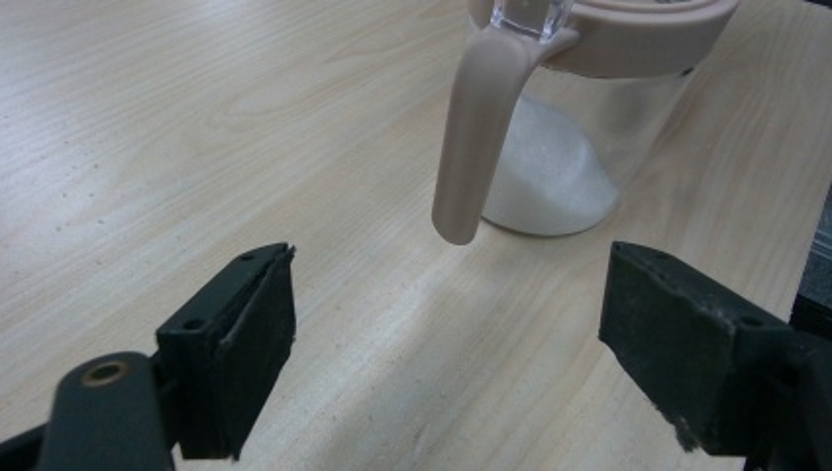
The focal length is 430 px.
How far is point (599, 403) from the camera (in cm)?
14.0
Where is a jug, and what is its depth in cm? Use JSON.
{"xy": [532, 130], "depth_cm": 14.6}
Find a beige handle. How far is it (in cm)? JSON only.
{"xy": [501, 57], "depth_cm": 10.5}
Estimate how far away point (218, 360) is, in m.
0.064
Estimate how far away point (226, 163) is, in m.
0.202
